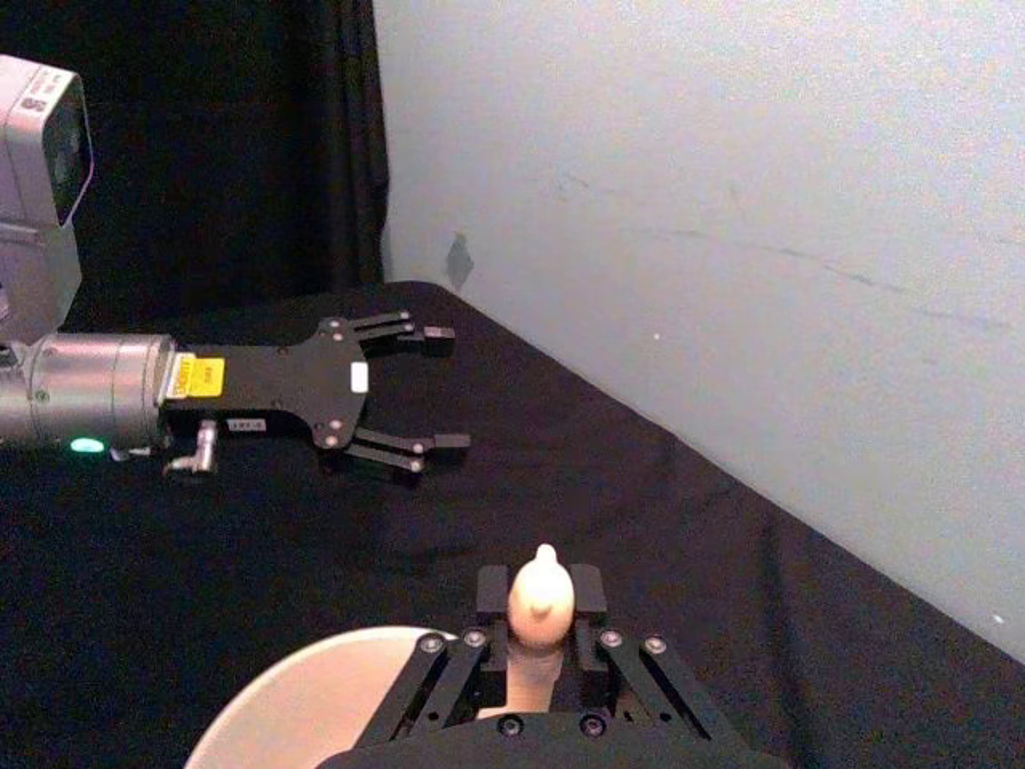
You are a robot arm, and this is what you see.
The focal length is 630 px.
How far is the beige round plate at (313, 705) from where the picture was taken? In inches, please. 10.0 inches
